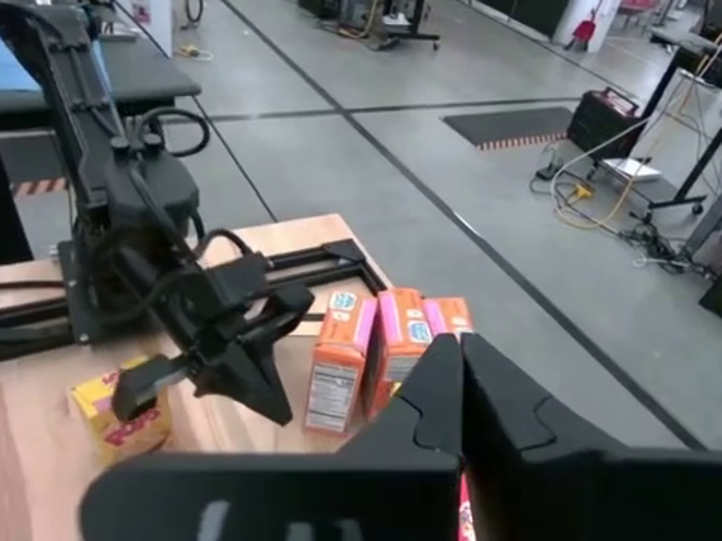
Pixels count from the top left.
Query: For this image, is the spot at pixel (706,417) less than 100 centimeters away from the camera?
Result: no
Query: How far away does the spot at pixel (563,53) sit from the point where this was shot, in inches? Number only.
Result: 223.2
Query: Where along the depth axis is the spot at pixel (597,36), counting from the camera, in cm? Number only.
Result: 582.1
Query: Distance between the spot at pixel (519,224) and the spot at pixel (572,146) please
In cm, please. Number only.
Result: 135.8
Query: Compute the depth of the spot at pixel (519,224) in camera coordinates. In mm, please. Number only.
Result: 2737
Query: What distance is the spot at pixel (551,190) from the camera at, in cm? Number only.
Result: 311.2
